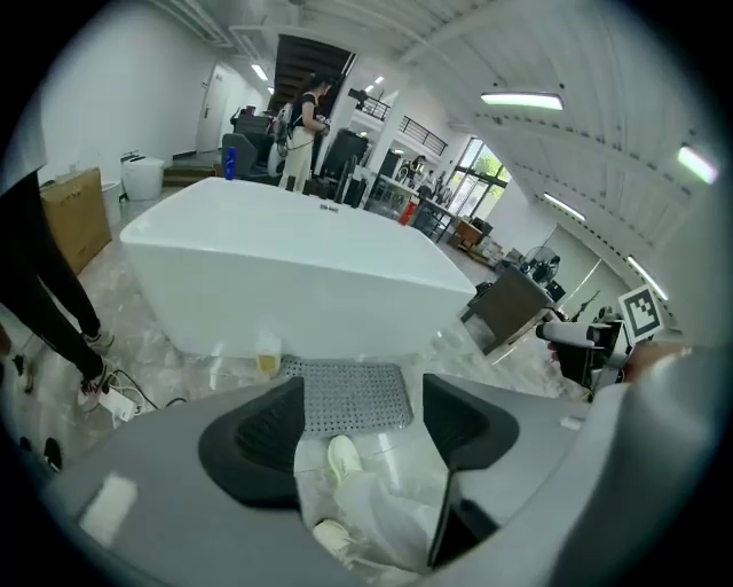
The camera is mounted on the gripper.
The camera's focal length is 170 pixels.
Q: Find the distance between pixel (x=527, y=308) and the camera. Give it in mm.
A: 1111
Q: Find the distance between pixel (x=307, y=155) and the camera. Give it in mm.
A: 1458
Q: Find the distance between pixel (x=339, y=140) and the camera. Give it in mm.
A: 2414
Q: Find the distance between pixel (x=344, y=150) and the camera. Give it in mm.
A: 2514
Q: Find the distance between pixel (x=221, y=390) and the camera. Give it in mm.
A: 503
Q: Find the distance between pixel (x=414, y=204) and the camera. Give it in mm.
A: 1061
